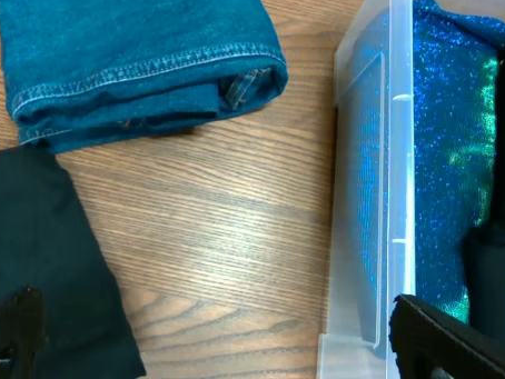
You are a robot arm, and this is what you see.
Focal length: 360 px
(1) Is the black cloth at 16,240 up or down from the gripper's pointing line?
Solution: Down
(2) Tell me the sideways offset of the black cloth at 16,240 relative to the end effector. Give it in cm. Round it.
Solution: 14 centimetres to the left
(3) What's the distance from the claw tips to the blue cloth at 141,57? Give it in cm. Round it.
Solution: Approximately 21 centimetres
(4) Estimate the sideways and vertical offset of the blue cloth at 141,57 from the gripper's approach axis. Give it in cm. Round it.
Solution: 5 centimetres to the left / 4 centimetres up
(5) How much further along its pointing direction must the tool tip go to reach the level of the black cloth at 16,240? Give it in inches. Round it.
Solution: Approximately 5 inches
